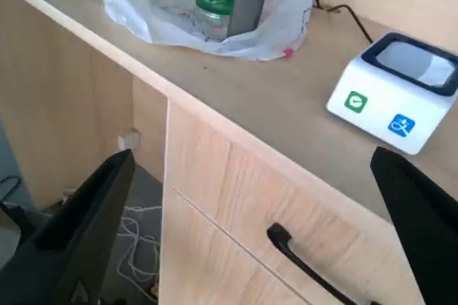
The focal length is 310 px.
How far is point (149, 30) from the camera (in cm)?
32.6
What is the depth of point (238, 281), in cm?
41.4
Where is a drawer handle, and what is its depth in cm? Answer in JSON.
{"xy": [318, 278], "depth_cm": 30.1}
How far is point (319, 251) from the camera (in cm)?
29.9
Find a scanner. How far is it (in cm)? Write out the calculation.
Location: (400, 90)
Edges: (351, 60), (447, 112)
Apparent size = √((447 - 351)² + (112 - 60)²) = 109 px
Actual size ≈ 9.3 cm
Distance = focal length · actual size / apparent size = 310 · 9.3 / 109 = 26.4 cm
